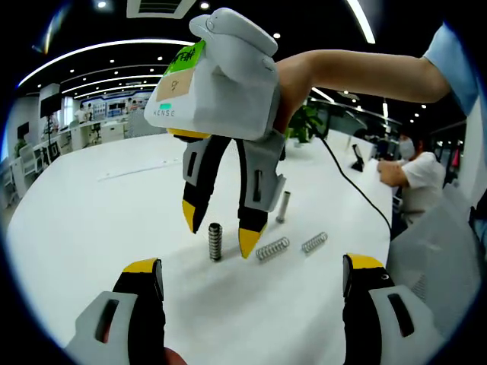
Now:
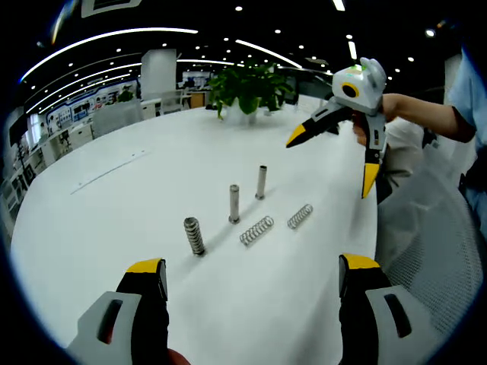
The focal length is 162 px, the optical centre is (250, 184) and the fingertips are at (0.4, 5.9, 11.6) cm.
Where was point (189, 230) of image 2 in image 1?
[212, 233]
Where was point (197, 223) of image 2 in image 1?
[221, 230]
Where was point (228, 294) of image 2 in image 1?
[236, 299]
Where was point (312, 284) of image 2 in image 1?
[317, 302]
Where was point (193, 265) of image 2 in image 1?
[208, 269]
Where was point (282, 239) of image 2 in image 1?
[295, 261]
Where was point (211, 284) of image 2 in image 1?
[221, 287]
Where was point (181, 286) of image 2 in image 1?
[192, 285]
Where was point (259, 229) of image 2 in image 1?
[275, 248]
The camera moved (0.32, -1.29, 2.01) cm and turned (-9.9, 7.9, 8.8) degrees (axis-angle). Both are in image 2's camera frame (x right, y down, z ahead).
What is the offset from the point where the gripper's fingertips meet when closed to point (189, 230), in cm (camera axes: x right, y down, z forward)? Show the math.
In image 1: (212, 233)
Lens distortion: small
Without the rotation = (212, 233) rotated by (9.9, -7.9, -8.8) degrees = (196, 212)
Parallax in y = 212 − 230 = -18 px
Pixels from centre = 212 − 184 = 28 px
Depth = (focal length × move down − pixels from centre × move ahead) / parallax = (162 × (-1.29) − 28 × 2.01) / (-18) = (-208.98 − 56.28) / (-18) = -265.26 / (-18) = 14.7 cm
Right of the camera ≈ -6.1 cm
Down from the camera ≈ 4.5 cm
Offset = (right, down, depth) − fingertips = (-6.1, 4.5, 14.7) − (0.4, 5.9, 11.6) = (-6.5, -1.4, 3.1) cm
Between the fingers? no
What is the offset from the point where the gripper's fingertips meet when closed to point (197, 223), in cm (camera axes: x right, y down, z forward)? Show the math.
In image 1: (221, 230)
Lens distortion: small
Without the rotation = (221, 230) rotated by (9.9, -7.9, -8.8) degrees = (204, 207)
Parallax in y = 207 − 223 = -16 px
Pixels from centre = 207 − 184 = 23 px
Depth = (focal length × move down − pixels from centre × move ahead) / parallax = (162 × (-1.29) − 23 × 2.01) / (-16) = (-208.98 − 46.23) / (-16) = -255.21 / (-16) = 16.0 cm
Right of the camera ≈ -5.5 cm
Down from the camera ≈ 4.1 cm
Offset = (right, down, depth) − fingertips = (-5.5, 4.1, 16.0) − (0.4, 5.9, 11.6) = (-5.9, -1.8, 4.4) cm
Between the fingers? no
